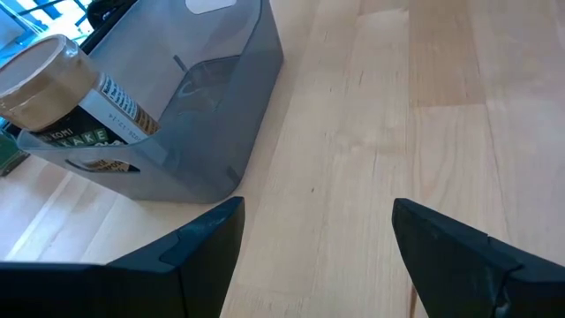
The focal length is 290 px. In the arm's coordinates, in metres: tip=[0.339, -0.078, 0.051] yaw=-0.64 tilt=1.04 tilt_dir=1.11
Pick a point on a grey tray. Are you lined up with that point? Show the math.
Grey tray: at (177, 132)
Spot straight below the gripper: (337, 265)
Gap right in the picture ≈ -0.070 m
Gap up in the picture ≈ 0.056 m
Picture right, in the arm's axes = (cos(yaw), sin(yaw)) = (cos(-0.64), sin(-0.64)) = (0.802, -0.597)
Picture up, in the arm's axes = (-sin(yaw), cos(yaw)) = (0.597, 0.802)
Move = gap right · picture right + gap up · picture up = -0.070 · (0.802, -0.597) + 0.056 · (0.597, 0.802) = (-0.023, 0.087) m
Target = tip + move = (0.339, -0.078) + (-0.023, 0.087) = (0.316, 0.009) m
Length of the move = √((-0.023)² + 0.087²) = 0.090 m
Lined up (within 0.02 m)? 0.090 ≥ 0.02, so no
